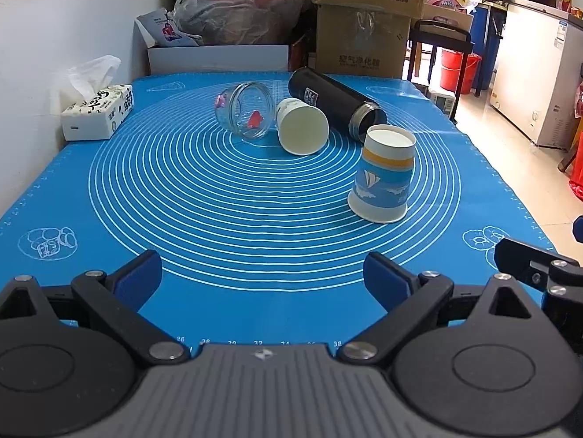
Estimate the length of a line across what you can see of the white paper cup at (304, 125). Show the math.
True size ~ 6.7 cm
Edge pixels: (278, 129), (327, 123)
Size in the image = sqrt((327 - 278)**2 + (129 - 123)**2) = 49 px
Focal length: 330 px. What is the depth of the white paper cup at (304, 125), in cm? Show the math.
Depth = focal length * true size / size in the image = 330 * 6.7 / 49 = 45.1 cm
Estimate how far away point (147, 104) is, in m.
0.61
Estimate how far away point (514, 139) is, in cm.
153.8
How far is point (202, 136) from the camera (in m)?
0.48
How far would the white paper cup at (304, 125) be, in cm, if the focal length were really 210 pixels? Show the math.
Depth = focal length * true size / size in the image = 210 * 6.7 / 49 = 28.7 cm
